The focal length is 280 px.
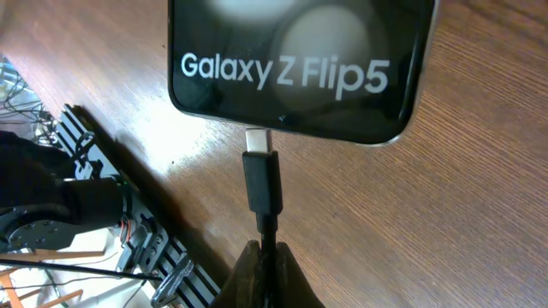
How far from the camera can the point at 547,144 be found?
186mm

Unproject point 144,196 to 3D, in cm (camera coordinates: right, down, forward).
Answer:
(-16.1, 5.5, 35.2)

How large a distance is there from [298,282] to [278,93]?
45 mm

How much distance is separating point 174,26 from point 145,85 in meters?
0.337

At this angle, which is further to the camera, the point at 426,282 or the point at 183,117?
the point at 183,117

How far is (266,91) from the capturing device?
0.070 metres

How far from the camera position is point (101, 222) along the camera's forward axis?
32.0cm

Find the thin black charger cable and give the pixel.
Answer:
[260, 185]

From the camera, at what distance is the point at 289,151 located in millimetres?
276

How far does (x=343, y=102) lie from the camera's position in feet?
0.206

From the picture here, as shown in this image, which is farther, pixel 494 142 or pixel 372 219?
pixel 372 219

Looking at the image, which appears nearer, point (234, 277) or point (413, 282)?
point (234, 277)

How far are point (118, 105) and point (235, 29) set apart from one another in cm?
39.9

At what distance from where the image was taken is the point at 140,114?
0.381 meters

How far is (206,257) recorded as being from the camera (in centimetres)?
32.7

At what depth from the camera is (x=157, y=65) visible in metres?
0.366

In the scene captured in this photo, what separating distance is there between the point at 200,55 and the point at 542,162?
235 mm

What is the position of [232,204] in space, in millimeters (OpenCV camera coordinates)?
(-43, 57, 309)
